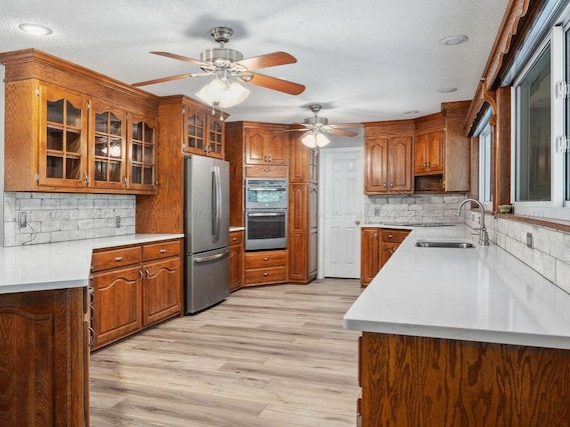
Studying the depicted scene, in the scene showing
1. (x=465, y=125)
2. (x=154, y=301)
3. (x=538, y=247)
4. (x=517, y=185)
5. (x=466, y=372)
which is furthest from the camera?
(x=465, y=125)

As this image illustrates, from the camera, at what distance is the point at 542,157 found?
250 centimetres

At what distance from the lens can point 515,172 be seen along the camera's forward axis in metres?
3.00

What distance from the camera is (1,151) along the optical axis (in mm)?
3362

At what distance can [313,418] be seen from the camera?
2.38 meters

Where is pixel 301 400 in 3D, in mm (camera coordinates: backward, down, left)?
(-2609, 1101, -94)

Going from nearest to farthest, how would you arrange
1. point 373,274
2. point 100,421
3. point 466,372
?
point 466,372, point 100,421, point 373,274

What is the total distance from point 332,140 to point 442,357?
587 cm

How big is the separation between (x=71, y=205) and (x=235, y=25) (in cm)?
231

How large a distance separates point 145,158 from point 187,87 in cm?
86

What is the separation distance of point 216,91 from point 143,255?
179cm

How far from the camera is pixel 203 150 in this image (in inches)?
199

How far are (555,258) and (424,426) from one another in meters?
0.89

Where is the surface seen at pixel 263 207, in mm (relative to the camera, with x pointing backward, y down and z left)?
(-6080, -82, 288)

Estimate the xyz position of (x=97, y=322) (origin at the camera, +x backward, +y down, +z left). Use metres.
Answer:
(-3.45, 0.85, 1.45)

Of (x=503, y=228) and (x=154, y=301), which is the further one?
(x=154, y=301)

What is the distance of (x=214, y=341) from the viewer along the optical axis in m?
3.75

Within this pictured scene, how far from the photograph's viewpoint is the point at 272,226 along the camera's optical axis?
20.1 feet

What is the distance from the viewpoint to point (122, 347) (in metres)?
3.60

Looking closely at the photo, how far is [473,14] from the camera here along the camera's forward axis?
8.53 ft

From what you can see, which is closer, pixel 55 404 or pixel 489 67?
pixel 55 404

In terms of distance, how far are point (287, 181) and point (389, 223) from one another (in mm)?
1576
